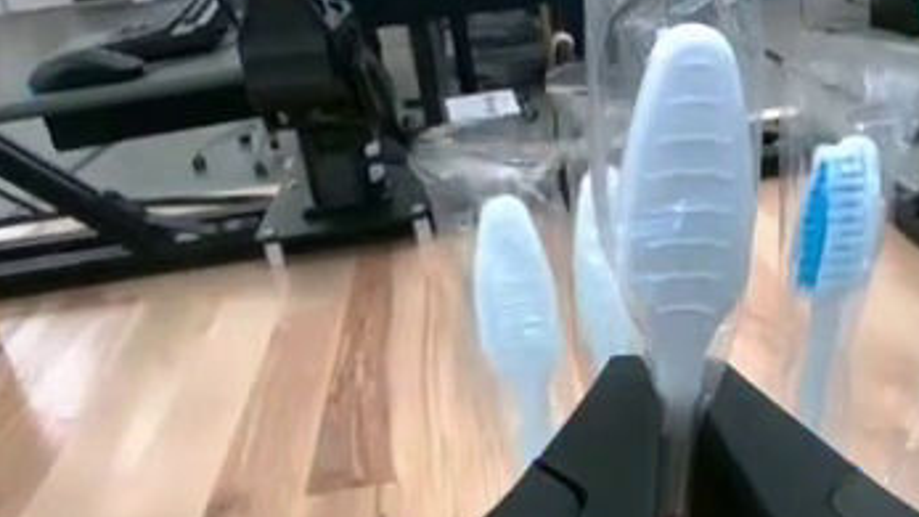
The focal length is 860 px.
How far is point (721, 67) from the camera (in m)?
0.090
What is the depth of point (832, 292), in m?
0.161
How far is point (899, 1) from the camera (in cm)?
474.5
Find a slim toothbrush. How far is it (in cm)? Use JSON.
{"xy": [838, 242], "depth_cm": 15.8}
